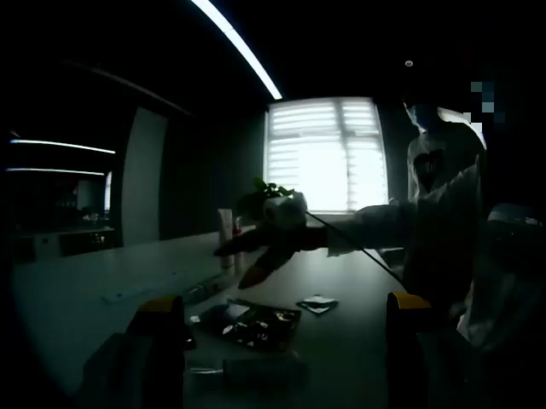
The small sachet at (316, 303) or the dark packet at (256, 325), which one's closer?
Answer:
the dark packet
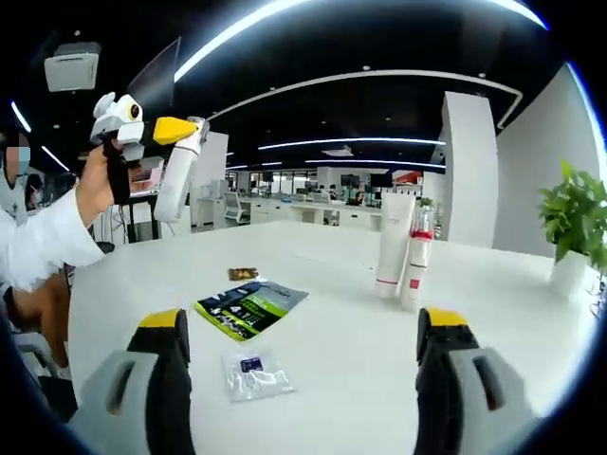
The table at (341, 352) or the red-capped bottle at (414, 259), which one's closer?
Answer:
the table
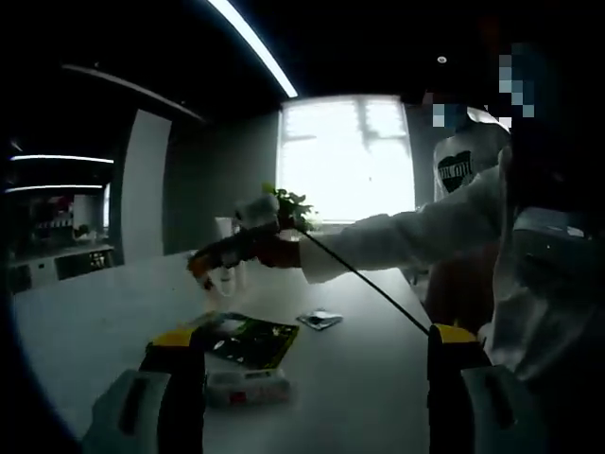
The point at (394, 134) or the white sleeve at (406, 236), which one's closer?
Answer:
the white sleeve at (406, 236)
